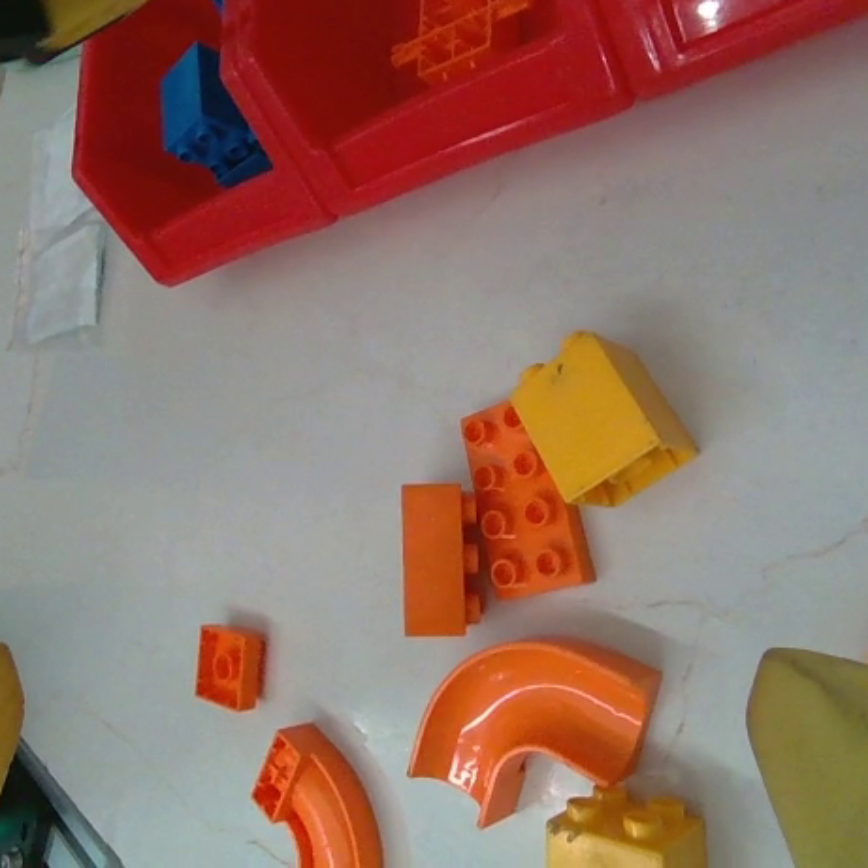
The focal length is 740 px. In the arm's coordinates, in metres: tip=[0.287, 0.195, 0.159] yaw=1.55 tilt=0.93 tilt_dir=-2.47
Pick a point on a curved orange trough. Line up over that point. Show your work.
Curved orange trough: pixel (573, 703)
Going straight down, the gripper lands at: (726, 620)
Gap right in the image ≈ -0.041 m
Gap up in the image ≈ -0.026 m
Image right, in the arm's axes = (cos(yaw), sin(yaw)) = (cos(1.55), sin(1.55)) = (0.021, 1.000)
Image up, in the arm's axes = (-sin(yaw), cos(yaw)) = (-1.000, 0.021)
Move = gap right × image right + gap up × image up = -0.041 × (0.021, 1.000) + (-0.026) × (-1.000, 0.021) = (0.025, -0.042) m
New position = tip + move = (0.287, 0.195) + (0.025, -0.042) = (0.312, 0.153) m
Distance to move = √(0.025² + (-0.042)²) = 0.049 m
Lined up already (within 0.02 m)? 0.049 ≥ 0.02, so no
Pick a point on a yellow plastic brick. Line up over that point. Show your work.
Yellow plastic brick: pixel (601, 426)
Going straight down, the gripper lands at: (726, 620)
Gap right in the image ≈ -0.019 m
Gap up in the image ≈ 0.052 m
Image right, in the arm's axes = (cos(yaw), sin(yaw)) = (cos(1.55), sin(1.55)) = (0.021, 1.000)
Image up, in the arm's axes = (-sin(yaw), cos(yaw)) = (-1.000, 0.021)
Move = gap right × image right + gap up × image up = -0.019 × (0.021, 1.000) + 0.052 × (-1.000, 0.021) = (-0.052, -0.018) m
New position = tip + move = (0.287, 0.195) + (-0.052, -0.018) = (0.235, 0.177) m
Distance to move = √((-0.052)² + (-0.018)²) = 0.055 m
Lined up already (within 0.02 m)? 0.055 ≥ 0.02, so no
